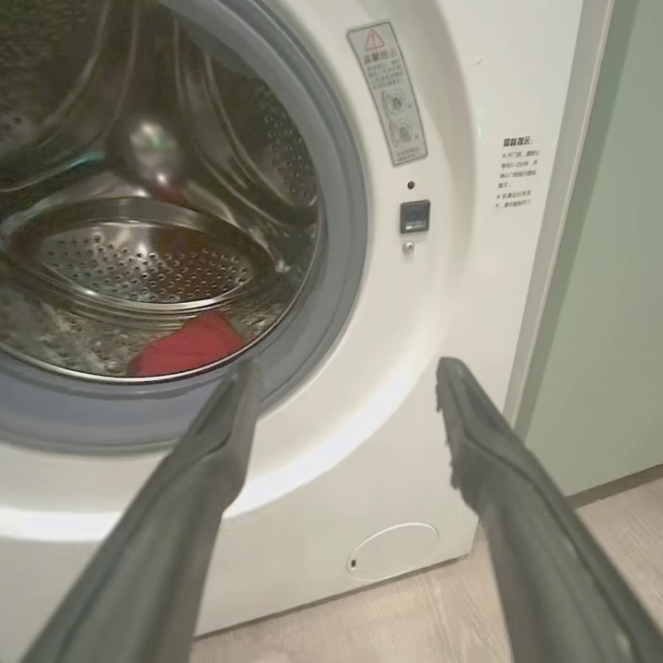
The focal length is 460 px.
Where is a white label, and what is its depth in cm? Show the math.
Location: (517, 180)
Opposite edges: (513, 136), (518, 208)
Size in the image = √((518 − 513)² + (208 − 136)²) = 72 px
Real size ≈ 4.9 cm
Depth = focal length × real size / size in the image = 460 × 4.9 / 72 = 31.3 cm
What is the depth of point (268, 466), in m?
0.412
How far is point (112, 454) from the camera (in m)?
0.357
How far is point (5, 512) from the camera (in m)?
0.350
